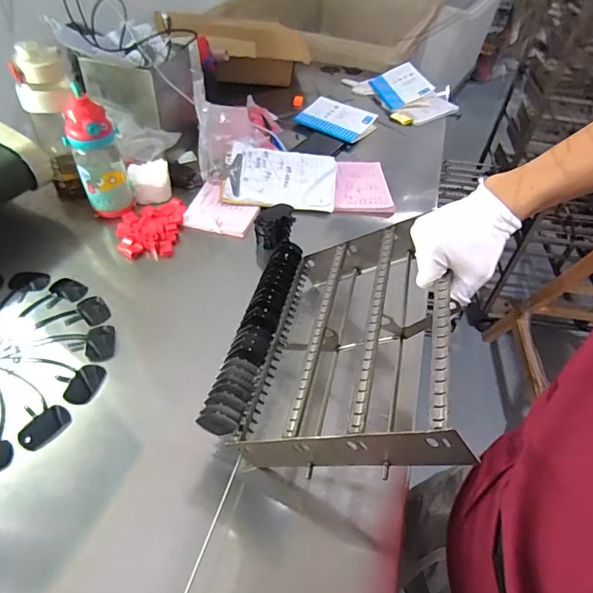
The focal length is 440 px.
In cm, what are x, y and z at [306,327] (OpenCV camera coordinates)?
(1.7, 4.9, 69.4)

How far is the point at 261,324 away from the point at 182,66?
2.109 ft

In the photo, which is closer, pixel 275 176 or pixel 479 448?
pixel 275 176

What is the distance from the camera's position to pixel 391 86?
119.6 cm

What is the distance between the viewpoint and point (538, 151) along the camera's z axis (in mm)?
1524

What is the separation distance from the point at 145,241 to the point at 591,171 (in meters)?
0.632

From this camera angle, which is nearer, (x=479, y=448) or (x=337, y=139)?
(x=337, y=139)

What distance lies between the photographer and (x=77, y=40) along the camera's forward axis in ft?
2.494

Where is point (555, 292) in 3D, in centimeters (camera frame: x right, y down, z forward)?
(82.4, -1.2, 138.9)

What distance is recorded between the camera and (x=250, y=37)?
3.597 feet

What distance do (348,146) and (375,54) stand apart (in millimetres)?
491

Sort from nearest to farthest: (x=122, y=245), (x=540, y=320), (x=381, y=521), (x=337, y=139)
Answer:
(x=381, y=521) → (x=122, y=245) → (x=337, y=139) → (x=540, y=320)

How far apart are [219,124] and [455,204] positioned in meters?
0.574

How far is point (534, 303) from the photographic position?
1.444m

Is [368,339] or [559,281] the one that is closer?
[368,339]

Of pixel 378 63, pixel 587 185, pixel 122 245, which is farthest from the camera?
pixel 378 63

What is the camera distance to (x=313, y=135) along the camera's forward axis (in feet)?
3.420

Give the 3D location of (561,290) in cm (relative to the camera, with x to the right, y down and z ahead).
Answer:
(83.0, -2.0, 136.5)

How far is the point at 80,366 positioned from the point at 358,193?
593 millimetres

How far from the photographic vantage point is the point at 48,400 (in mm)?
557

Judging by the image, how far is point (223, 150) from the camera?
87.4 centimetres

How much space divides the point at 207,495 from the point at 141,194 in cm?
71.0

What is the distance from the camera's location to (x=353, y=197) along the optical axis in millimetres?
870
